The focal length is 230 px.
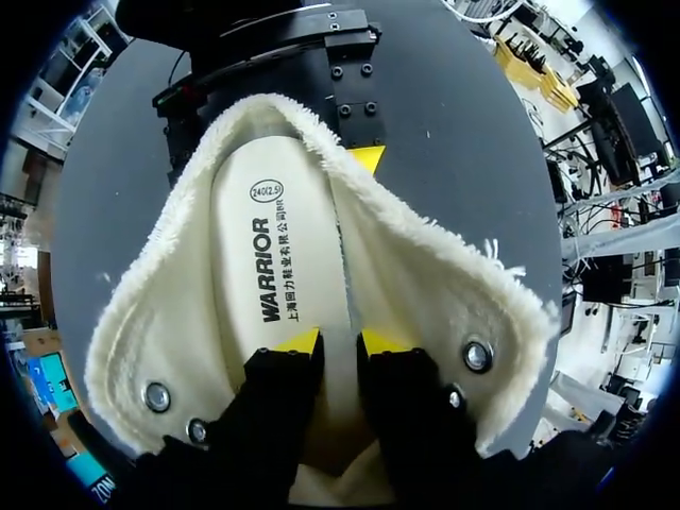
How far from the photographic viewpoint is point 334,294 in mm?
103

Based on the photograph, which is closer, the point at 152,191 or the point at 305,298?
the point at 305,298

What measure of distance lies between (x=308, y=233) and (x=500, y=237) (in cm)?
13.2

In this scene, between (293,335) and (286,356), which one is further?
(293,335)

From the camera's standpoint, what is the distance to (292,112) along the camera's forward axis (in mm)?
85

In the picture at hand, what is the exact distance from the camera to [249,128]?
9.4cm

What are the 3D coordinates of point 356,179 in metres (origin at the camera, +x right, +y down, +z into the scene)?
(0.006, -0.027, 0.083)

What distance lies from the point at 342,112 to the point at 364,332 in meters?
0.10

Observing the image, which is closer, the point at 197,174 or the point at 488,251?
the point at 197,174

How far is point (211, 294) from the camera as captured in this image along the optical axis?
0.300 ft

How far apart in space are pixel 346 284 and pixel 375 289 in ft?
0.05

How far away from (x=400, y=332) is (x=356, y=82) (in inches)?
4.51

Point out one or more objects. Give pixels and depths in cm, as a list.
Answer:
- insole [283,266]: 10.3 cm

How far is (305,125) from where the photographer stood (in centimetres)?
8.6

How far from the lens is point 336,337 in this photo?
0.10 meters

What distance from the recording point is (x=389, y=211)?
0.254 ft

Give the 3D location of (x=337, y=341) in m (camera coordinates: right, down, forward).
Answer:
(-0.002, 0.044, 0.101)

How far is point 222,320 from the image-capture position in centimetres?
9.3
